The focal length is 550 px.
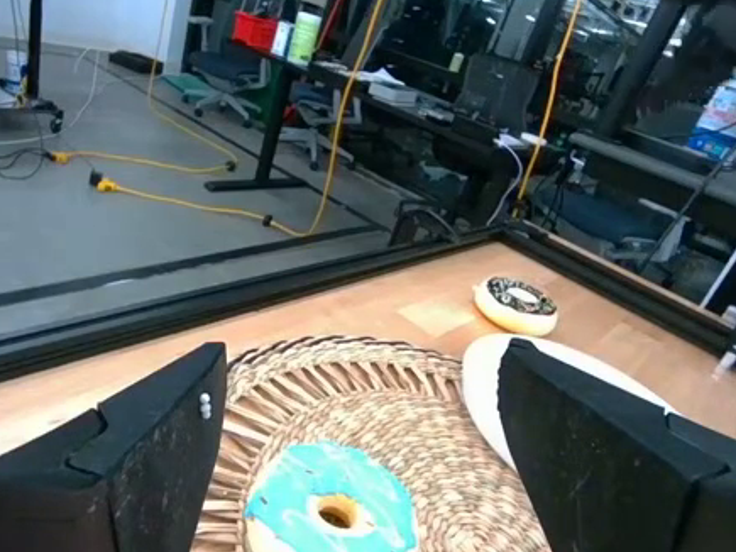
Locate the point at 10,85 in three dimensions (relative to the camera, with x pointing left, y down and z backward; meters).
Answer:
(1.920, -1.025, -2.747)

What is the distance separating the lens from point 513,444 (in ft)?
0.331

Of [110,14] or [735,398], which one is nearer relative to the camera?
[735,398]

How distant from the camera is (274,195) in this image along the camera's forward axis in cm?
294.0

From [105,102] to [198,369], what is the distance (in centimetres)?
392.0

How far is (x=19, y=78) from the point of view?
9.146 feet

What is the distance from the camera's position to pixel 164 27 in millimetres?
3973

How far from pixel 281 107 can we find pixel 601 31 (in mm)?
1449

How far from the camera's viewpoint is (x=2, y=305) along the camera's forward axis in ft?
4.936

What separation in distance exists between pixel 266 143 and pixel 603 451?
290.8 cm

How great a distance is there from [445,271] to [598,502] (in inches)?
22.56

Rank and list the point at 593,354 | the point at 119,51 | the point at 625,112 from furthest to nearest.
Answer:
the point at 119,51
the point at 625,112
the point at 593,354

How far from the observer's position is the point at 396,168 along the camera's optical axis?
353.8 centimetres

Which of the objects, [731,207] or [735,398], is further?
[731,207]

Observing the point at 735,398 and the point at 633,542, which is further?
the point at 735,398

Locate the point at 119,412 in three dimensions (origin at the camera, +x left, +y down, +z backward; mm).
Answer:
(33, 18, -71)

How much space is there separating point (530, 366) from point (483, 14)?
371.9 centimetres

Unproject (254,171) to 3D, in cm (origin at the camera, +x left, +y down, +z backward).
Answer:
(66.9, -60.9, -315.9)

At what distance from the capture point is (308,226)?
2.695 meters

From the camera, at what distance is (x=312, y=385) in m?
0.376

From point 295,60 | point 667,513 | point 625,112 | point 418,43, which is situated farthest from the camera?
point 418,43

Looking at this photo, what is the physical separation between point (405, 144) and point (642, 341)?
2997 mm

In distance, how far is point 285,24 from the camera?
231.4cm
